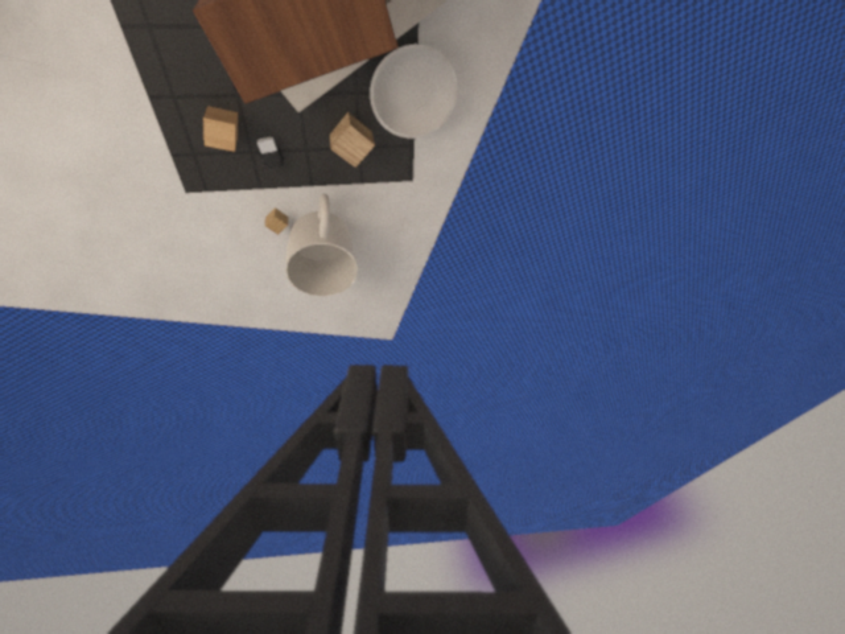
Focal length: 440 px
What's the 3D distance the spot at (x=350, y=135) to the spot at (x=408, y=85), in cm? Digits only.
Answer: 7.7
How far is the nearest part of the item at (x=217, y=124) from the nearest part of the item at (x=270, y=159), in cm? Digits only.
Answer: 2.0
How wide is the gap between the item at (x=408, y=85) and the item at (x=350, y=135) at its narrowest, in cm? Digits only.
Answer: 1.8
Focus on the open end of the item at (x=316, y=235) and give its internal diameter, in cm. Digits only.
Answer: 7.8
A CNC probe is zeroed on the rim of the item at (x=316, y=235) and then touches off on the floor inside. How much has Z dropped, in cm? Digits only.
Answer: 6.2
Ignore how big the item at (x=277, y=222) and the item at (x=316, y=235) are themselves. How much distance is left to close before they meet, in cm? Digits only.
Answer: 0.7
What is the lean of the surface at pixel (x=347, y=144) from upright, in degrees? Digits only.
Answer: 90
